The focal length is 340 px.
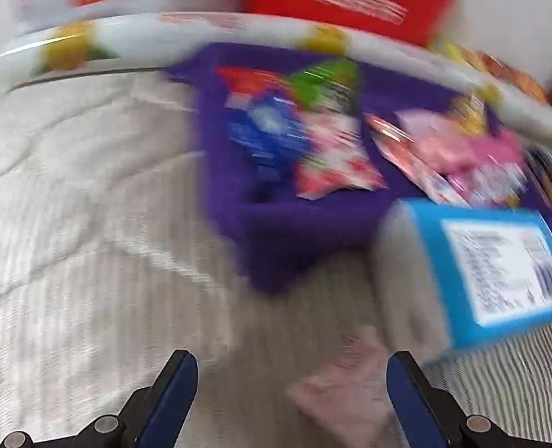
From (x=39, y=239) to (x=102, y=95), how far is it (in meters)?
0.15

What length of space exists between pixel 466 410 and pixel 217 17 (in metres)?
0.38

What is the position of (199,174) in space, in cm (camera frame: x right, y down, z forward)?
(-5.5, -3.6, 23.9)

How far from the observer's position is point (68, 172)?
0.709 feet

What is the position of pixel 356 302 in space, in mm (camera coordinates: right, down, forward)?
(51, 49, 206)

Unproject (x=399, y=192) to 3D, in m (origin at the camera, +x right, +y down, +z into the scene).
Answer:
(0.099, -0.027, 0.261)

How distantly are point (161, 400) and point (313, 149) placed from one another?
20.1 centimetres

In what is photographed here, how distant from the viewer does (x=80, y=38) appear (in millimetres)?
240

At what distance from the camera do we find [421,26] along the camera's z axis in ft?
1.13

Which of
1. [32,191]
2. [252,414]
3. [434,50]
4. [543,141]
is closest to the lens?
[252,414]

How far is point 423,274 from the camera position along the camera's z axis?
169 millimetres

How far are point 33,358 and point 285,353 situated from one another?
0.15 metres

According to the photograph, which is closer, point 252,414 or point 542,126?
point 252,414

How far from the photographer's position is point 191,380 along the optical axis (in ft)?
0.34

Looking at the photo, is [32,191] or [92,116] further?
[92,116]

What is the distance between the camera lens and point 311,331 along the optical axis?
0.621ft

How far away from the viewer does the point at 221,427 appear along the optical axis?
0.15 metres

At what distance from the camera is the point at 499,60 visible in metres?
0.52

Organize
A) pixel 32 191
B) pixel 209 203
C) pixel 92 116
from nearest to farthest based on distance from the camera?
pixel 209 203 → pixel 32 191 → pixel 92 116

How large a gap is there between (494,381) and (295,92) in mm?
268

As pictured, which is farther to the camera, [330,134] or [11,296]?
[330,134]

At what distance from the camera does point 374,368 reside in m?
0.17

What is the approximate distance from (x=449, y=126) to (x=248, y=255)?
0.23 metres
